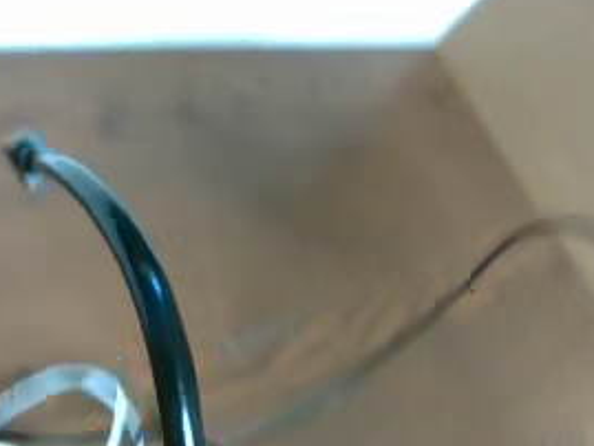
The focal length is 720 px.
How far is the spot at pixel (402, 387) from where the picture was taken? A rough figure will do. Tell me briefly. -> Depth: 0.66 m.
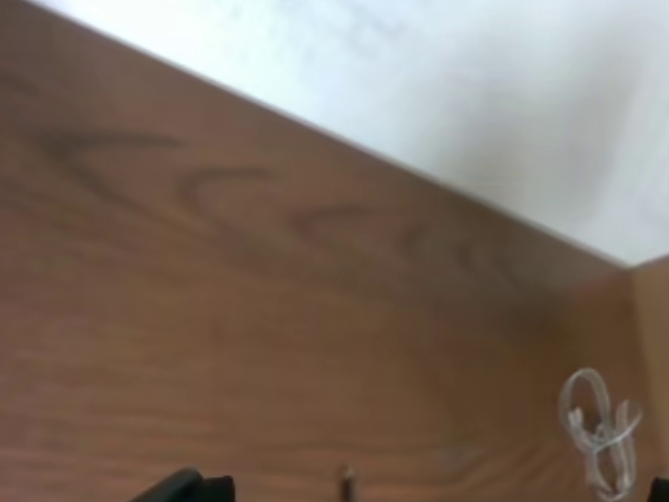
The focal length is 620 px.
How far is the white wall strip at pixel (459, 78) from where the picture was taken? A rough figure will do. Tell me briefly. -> Depth: 0.55 m.
